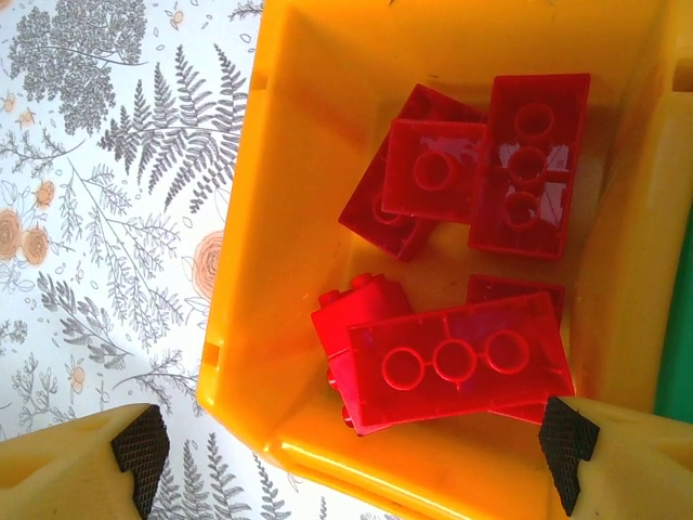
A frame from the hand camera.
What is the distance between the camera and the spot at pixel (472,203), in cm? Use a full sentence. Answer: From where the picture was taken, the spot at pixel (472,203) is about 13.2 centimetres away.
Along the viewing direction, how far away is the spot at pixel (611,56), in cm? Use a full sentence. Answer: Measured from the camera, the spot at pixel (611,56) is 12.5 centimetres away.
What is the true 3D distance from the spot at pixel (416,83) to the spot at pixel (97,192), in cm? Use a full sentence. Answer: The 3D distance between the spot at pixel (416,83) and the spot at pixel (97,192) comes to 22.9 centimetres.
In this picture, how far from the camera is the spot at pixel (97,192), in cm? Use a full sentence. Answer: The distance between the lens and the spot at pixel (97,192) is 28.4 centimetres.
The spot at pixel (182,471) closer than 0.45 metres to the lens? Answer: Yep
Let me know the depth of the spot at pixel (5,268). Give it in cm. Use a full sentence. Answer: From the viewpoint of this photo, the spot at pixel (5,268) is 32.4 centimetres away.
